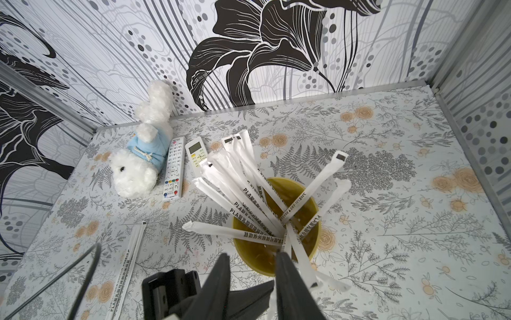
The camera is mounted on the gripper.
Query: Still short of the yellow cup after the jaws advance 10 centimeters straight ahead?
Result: yes
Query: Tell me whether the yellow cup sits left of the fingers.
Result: no
